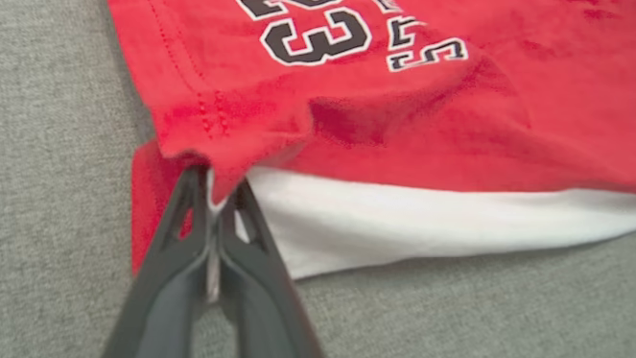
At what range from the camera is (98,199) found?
0.362 feet

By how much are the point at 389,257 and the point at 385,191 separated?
18 millimetres

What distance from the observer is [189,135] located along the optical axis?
4.19 inches

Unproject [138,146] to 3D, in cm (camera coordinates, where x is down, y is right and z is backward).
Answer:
(-0.9, -4.8, -12.0)

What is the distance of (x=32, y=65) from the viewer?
11.8cm

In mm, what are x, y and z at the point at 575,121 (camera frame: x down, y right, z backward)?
(-20, 86, -184)

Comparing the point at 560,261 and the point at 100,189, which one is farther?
the point at 560,261

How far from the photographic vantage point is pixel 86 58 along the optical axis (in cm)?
12.6

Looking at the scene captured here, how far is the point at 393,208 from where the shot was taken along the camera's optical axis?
0.440ft

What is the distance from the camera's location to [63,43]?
125mm

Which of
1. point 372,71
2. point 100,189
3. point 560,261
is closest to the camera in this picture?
point 100,189

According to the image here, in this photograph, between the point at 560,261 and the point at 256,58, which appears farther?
the point at 560,261

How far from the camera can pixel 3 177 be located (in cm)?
10.2

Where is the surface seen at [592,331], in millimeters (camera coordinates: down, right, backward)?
(46, 82, -166)

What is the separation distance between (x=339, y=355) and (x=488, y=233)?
5.9 cm

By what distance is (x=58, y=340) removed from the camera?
0.311 ft

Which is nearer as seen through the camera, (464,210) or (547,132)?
(464,210)

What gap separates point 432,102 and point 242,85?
0.057 metres

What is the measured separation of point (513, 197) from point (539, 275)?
2.6cm

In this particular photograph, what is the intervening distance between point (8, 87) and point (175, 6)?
55 millimetres

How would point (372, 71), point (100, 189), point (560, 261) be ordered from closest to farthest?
1. point (100, 189)
2. point (372, 71)
3. point (560, 261)

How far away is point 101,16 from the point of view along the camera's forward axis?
135 mm

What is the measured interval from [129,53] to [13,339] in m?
0.080
